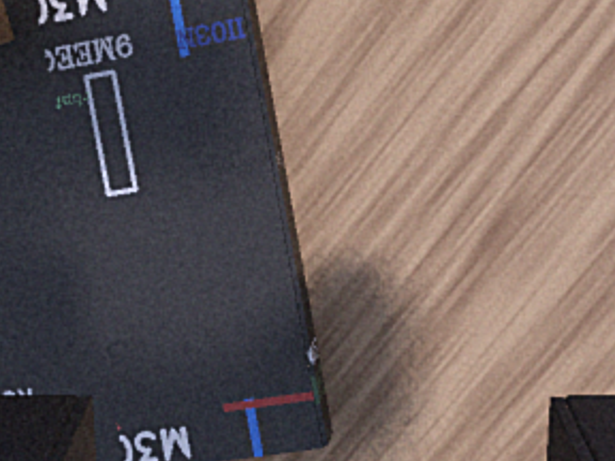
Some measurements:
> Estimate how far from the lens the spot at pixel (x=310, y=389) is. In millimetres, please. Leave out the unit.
227
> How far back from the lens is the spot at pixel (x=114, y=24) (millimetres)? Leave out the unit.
222
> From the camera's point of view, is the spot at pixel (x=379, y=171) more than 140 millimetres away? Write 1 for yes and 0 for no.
1
